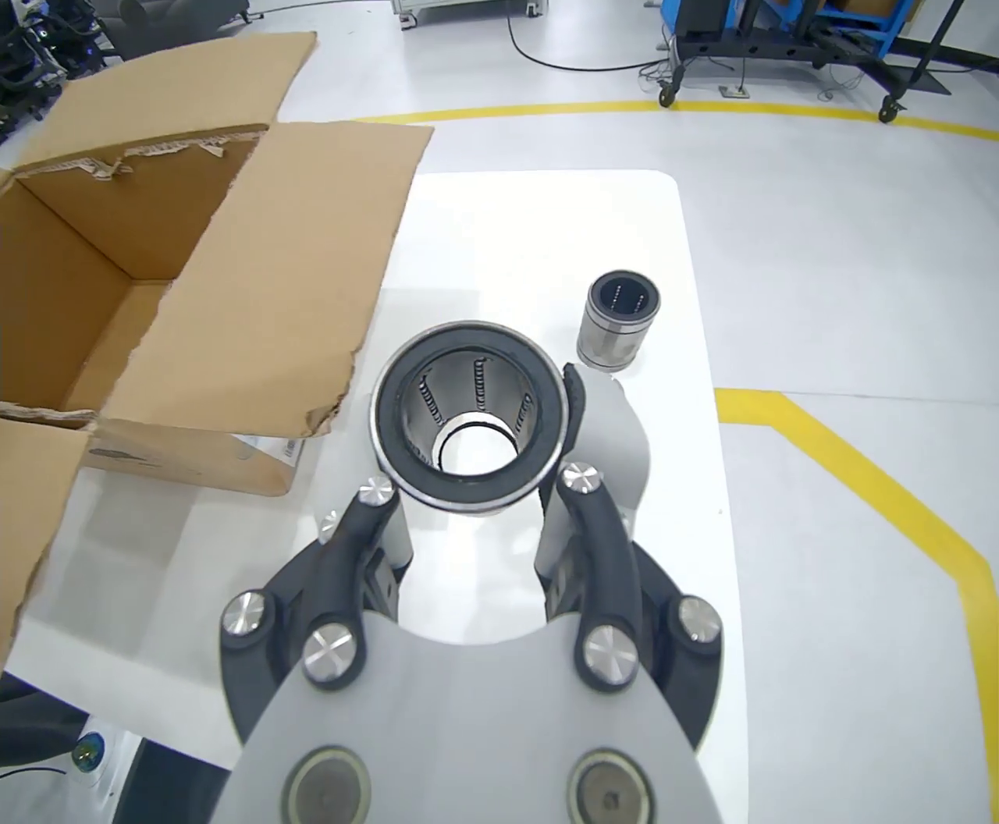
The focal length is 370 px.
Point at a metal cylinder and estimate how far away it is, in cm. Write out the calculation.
Location: (636, 301)
Edge pixels: (585, 305), (645, 335)
Size in pixels = sqrt((645 - 585)**2 + (335 - 305)**2) = 67 px
Physical size ~ 4.8 cm
Distance = focal length * physical size / size in pixels = 370 * 4.8 / 67 = 26.5 cm
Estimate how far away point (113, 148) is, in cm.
28.1
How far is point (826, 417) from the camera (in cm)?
87.0
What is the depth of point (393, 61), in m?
2.15
